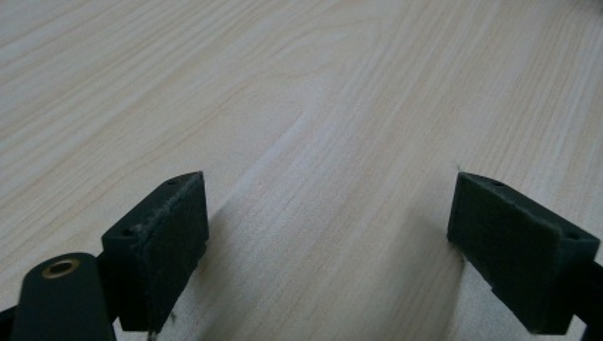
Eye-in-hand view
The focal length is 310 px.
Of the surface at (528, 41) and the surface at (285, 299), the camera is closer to the surface at (285, 299).
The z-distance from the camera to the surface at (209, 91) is 0.132 metres.
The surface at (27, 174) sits 0.114 metres from the camera.
